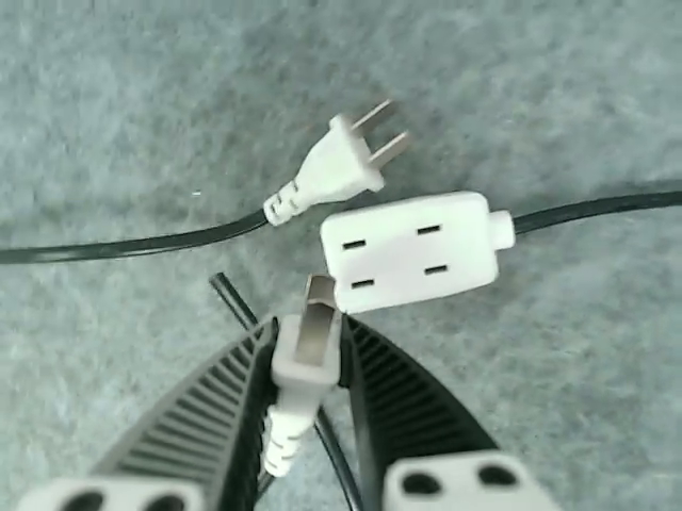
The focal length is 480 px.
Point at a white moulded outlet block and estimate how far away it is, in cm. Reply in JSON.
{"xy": [410, 250], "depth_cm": 14.5}
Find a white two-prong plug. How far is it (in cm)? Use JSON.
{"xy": [304, 352], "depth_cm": 10.9}
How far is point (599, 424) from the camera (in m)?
0.17
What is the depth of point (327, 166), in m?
0.15
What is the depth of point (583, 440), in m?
0.17
